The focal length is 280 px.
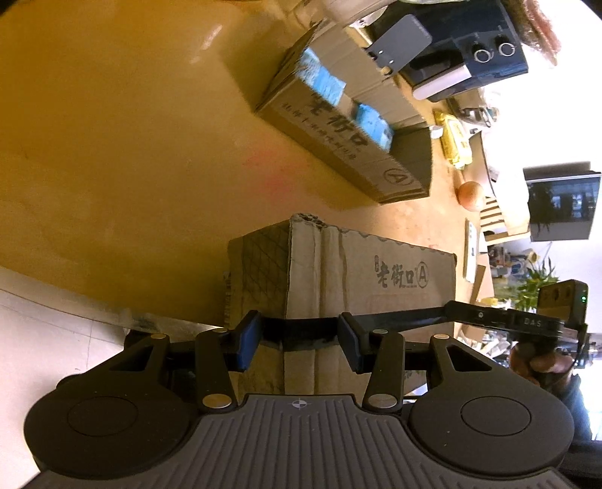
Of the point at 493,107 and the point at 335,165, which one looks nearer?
the point at 335,165

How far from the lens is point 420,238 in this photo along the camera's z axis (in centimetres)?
45.6

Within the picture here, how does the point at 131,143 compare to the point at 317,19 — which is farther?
the point at 317,19

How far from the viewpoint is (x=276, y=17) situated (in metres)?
0.276

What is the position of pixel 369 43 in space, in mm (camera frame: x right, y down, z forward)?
(132, -392, 401)

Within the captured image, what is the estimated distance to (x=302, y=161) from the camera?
295 mm

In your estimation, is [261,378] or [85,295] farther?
[85,295]

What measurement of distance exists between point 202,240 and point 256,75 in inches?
7.44

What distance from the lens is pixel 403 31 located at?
271 mm

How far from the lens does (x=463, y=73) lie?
0.350 m

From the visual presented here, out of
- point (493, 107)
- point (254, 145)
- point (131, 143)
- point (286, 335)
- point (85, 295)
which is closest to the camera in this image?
point (286, 335)

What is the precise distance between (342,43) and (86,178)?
305mm

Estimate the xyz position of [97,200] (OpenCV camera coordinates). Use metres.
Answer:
(-0.153, -0.041, 0.170)

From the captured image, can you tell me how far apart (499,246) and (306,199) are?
229.5 centimetres

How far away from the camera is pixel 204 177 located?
0.227m

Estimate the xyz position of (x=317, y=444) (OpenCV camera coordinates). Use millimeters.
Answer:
(4, 39, 47)

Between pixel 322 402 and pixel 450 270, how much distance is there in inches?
9.41

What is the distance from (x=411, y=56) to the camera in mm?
310

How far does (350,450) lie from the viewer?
0.148ft

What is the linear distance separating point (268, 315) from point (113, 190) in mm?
155

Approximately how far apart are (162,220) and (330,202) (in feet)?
0.616

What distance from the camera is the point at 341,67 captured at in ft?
0.981

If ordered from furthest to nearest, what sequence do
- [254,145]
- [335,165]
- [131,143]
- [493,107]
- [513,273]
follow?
[513,273]
[493,107]
[335,165]
[254,145]
[131,143]
